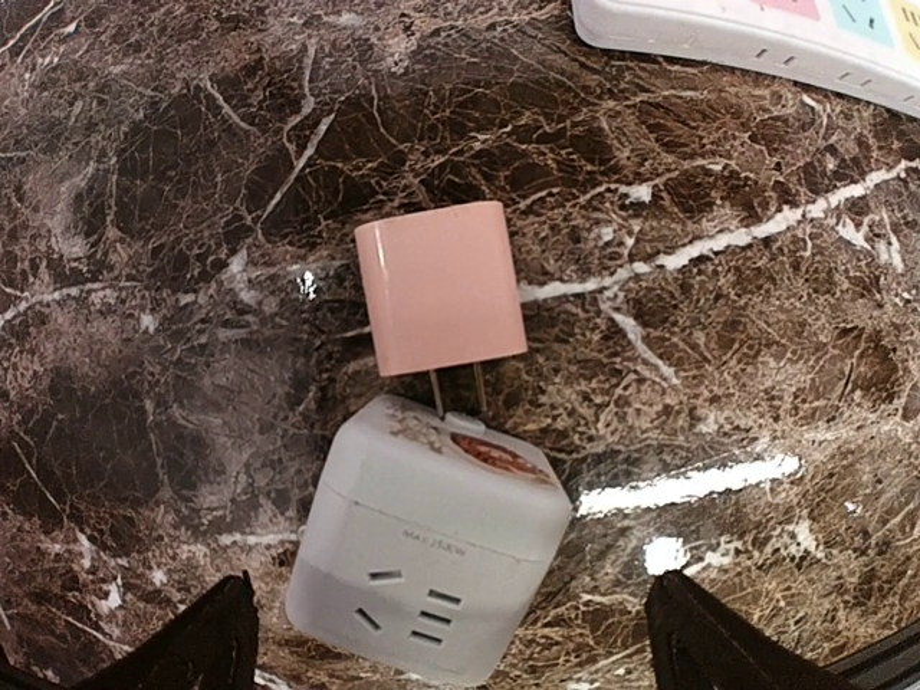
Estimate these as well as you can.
> If crop_x is updated from the white cube adapter located at (x=439, y=518)'s center x to the colour-coded power strip's center x, does the crop move toward the left or right?
right
> If this photo were rotated a quarter turn anticlockwise, which part would the colour-coded power strip end up in, bottom or top?
top
> Scanning the photo bottom row first and moving up, which gets encountered earlier, the colour-coded power strip or the white cube adapter located at (x=439, y=518)?
the white cube adapter
